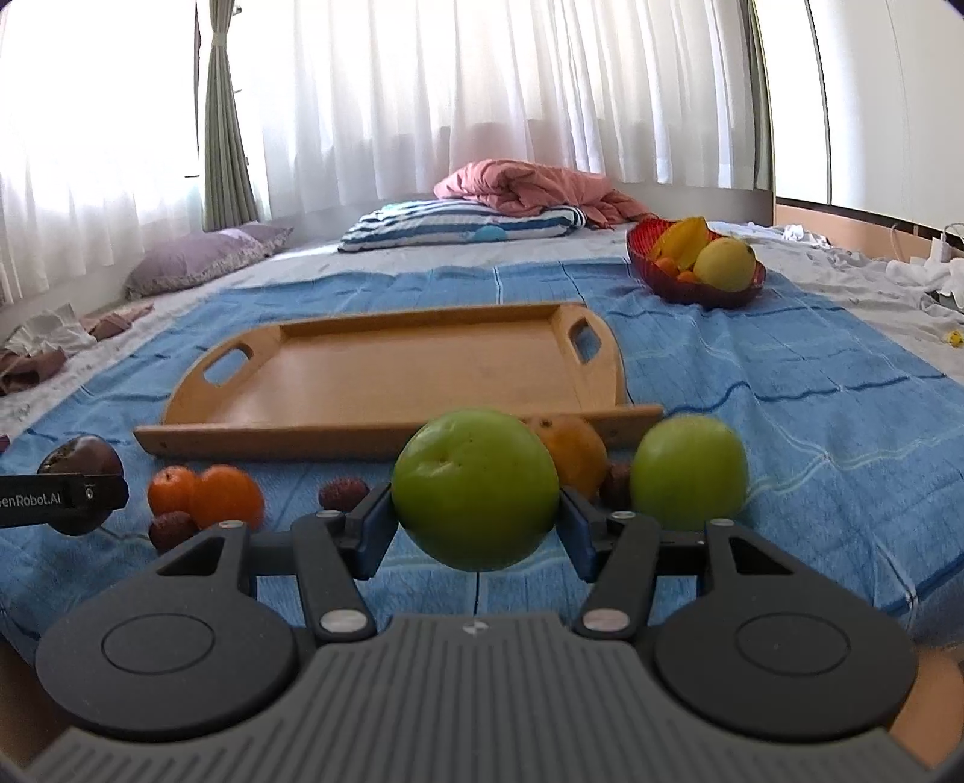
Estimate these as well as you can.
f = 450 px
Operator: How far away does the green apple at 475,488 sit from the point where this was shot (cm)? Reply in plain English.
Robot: From the lens, the green apple at 475,488 is about 11.3 centimeters away.
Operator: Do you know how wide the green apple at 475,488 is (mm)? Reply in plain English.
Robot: The green apple at 475,488 is roughly 46 millimeters across.
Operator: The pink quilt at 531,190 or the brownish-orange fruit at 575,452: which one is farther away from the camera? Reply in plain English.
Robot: Of the pink quilt at 531,190 and the brownish-orange fruit at 575,452, the one with the larger depth is the pink quilt.
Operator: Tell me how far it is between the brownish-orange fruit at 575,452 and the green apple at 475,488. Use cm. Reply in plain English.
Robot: As the crow flies, the brownish-orange fruit at 575,452 to the green apple at 475,488 is 10.4 centimeters.
